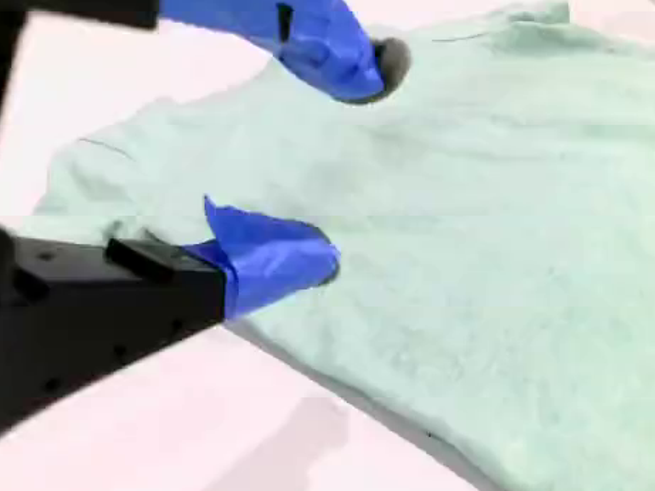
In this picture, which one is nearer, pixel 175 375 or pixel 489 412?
pixel 489 412

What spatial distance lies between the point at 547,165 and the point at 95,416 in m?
0.17

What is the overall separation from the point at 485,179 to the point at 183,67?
0.28 meters

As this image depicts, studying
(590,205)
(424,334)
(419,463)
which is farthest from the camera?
(590,205)

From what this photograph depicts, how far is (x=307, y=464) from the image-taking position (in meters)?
0.13

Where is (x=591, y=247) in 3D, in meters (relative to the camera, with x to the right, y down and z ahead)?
(0.079, 0.001, 0.176)

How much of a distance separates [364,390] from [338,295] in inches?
1.57

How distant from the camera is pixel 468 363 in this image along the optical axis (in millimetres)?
146

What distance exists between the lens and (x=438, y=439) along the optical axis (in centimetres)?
13.3

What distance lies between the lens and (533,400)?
13.3 centimetres

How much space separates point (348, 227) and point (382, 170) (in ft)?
0.15

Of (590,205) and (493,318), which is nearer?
(493,318)

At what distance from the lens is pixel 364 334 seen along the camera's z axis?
163mm

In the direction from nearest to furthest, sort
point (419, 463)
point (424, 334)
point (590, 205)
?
point (419, 463)
point (424, 334)
point (590, 205)

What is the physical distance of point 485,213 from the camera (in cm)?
20.4

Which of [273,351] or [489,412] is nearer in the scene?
[489,412]

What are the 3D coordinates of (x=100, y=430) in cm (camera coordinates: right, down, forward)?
(-5.2, 4.8, 15.2)

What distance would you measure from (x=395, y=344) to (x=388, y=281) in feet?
0.09

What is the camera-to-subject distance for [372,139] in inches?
10.65

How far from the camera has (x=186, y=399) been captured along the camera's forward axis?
15.7cm

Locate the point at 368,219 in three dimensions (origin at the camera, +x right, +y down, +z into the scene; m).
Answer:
(0.015, -0.010, 0.214)

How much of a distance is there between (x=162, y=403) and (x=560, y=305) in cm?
10.5

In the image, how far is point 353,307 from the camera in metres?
0.17
